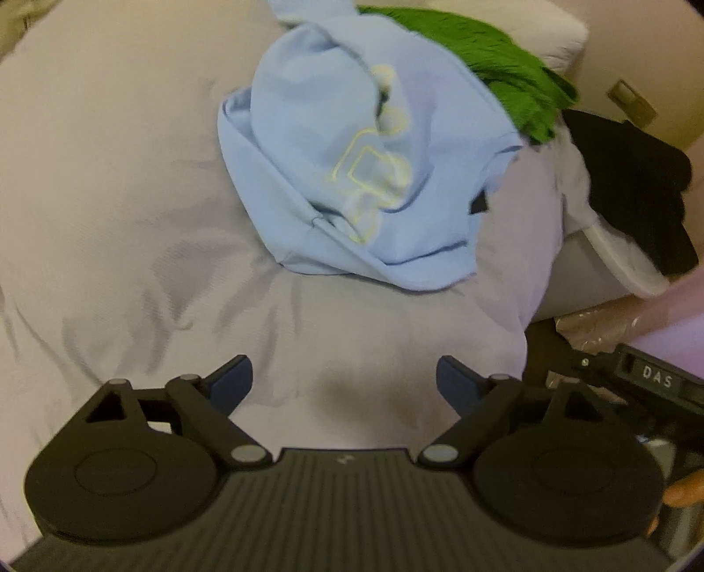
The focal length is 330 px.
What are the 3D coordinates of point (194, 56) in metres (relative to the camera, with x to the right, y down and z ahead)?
(-0.234, -0.344, 0.365)

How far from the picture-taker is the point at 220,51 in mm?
376

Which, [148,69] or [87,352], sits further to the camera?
[148,69]

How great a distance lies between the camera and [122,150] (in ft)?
0.98

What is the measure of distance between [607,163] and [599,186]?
50 mm

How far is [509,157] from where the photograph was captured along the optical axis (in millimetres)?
372

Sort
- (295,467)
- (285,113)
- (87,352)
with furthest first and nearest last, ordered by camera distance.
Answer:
(285,113), (87,352), (295,467)

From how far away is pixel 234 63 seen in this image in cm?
37.1

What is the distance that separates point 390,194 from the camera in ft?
1.09

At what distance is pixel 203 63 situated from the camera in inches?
14.33

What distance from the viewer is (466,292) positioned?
358 millimetres

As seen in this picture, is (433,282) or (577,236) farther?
(577,236)

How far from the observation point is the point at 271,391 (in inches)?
11.32

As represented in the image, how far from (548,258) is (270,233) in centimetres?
40.6

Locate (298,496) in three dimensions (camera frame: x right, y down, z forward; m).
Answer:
(-0.009, 0.038, 0.049)

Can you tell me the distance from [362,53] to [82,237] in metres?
0.40

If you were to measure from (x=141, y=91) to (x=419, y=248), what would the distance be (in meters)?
0.43

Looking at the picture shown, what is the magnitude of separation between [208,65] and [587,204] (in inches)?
27.54

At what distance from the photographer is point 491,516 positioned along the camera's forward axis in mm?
41

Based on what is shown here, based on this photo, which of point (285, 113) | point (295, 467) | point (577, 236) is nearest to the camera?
point (295, 467)

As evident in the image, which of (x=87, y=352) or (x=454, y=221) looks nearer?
(x=87, y=352)

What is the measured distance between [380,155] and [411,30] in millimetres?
292

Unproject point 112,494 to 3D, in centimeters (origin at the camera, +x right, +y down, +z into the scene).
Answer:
(-4.3, 3.9, 3.8)
